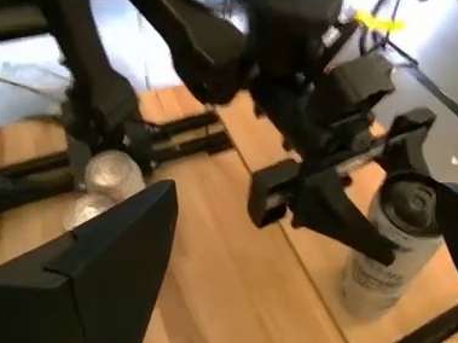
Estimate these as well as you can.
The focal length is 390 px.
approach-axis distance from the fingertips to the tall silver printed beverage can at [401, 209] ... 136 mm.
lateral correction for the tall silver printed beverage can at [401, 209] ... Right.
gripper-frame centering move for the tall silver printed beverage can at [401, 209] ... 73 mm to the right / 90 mm down.
